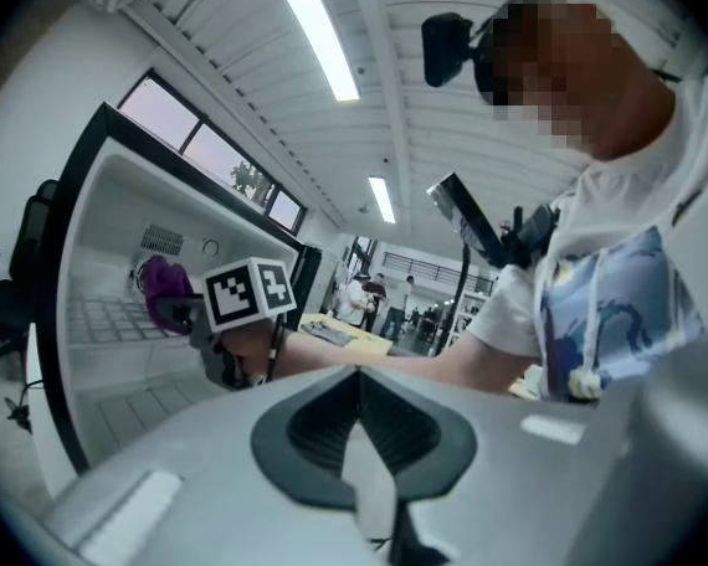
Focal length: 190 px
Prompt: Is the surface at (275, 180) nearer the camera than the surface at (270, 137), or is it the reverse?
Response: surface at (270, 137)

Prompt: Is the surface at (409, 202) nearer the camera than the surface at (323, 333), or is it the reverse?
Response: surface at (323, 333)

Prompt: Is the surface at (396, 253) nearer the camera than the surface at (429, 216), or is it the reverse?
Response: surface at (429, 216)

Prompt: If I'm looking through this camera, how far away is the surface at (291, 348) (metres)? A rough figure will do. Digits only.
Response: 0.2

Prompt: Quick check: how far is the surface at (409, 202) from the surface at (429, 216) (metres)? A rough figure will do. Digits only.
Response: 0.6

